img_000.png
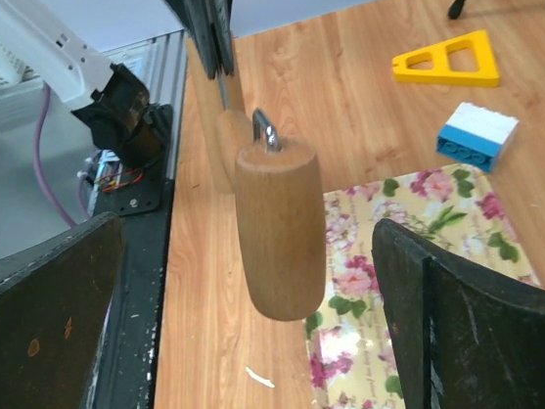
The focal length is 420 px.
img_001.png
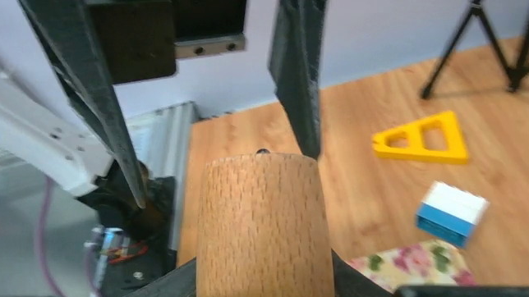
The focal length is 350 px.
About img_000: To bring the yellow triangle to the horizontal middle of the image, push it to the left.
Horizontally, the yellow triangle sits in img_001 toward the right.
